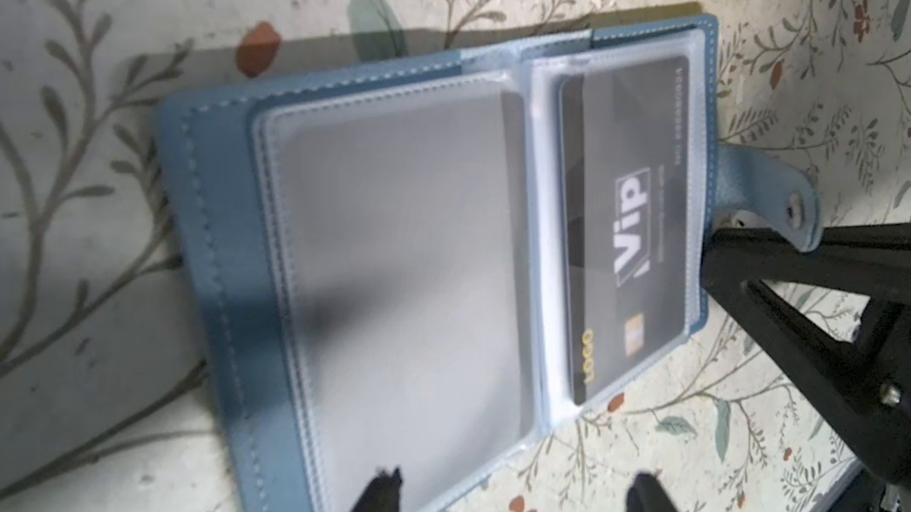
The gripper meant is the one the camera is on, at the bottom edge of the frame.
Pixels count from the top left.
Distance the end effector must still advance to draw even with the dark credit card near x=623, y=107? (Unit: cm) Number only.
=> 8.7
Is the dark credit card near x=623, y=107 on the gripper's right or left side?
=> right
